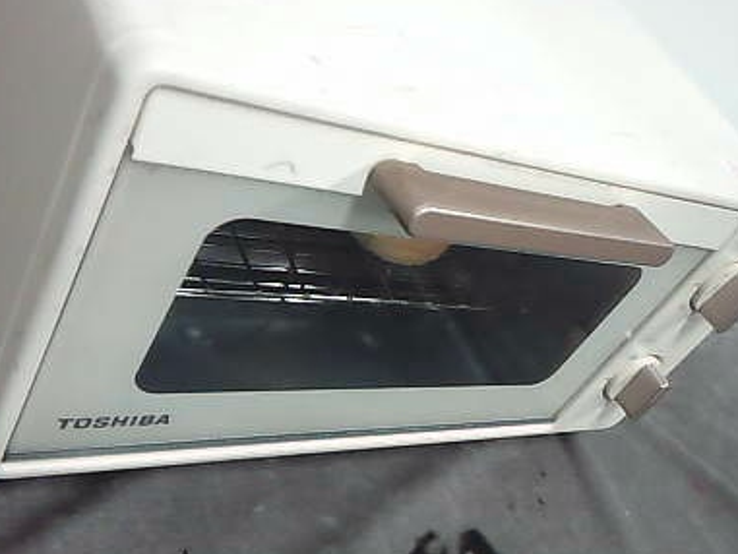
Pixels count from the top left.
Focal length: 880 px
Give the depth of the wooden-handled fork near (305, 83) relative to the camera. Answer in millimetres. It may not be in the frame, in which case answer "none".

none

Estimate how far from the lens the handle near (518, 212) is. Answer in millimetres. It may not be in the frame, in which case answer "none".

~297 millimeters.

